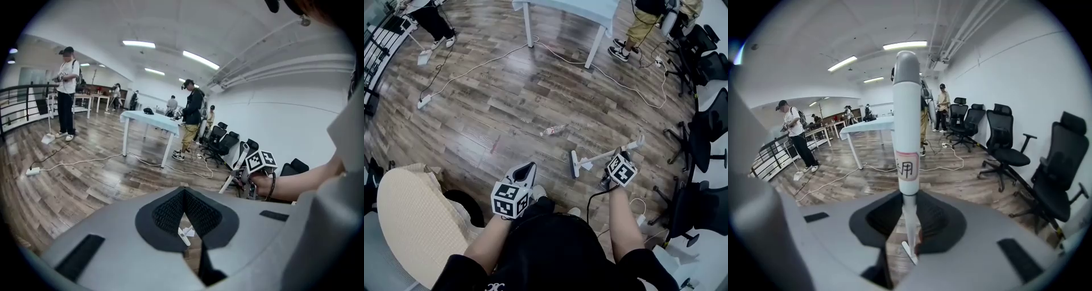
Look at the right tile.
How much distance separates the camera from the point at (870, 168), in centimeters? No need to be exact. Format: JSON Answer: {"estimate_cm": 138}
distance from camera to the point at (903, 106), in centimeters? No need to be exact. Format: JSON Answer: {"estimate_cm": 7}
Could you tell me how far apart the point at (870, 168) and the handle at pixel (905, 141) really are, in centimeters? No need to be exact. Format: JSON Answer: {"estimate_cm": 152}
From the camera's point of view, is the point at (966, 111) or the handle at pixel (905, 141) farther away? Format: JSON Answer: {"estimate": "point at (966, 111)"}
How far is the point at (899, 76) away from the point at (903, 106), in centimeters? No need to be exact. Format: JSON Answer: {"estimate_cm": 3}
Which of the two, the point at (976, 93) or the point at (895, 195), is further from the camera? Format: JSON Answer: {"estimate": "point at (976, 93)"}
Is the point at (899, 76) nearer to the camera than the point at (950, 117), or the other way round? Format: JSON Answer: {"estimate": "point at (899, 76)"}
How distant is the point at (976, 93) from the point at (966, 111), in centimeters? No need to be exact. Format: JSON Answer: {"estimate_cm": 59}
